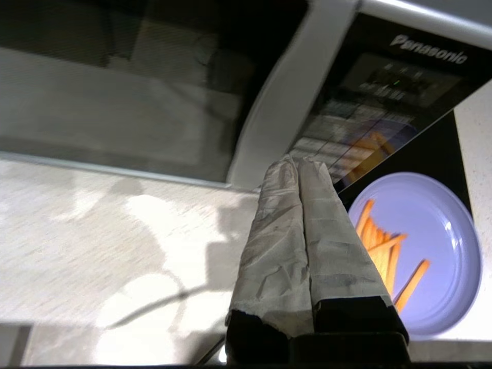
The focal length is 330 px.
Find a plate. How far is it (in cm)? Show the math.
Position in the image: (419, 209)
Opposite edges: (388, 175), (461, 318)
Apparent size = sqrt((461 - 388)^2 + (318 - 175)^2) = 161 px
Actual size: about 20.5 cm
Distance = focal length * actual size / apparent size = 330 * 20.5 / 161 = 42.0 cm
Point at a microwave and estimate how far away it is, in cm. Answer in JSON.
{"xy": [298, 94], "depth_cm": 21.7}
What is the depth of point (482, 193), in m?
0.544
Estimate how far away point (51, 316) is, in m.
0.322
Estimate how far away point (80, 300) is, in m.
0.333
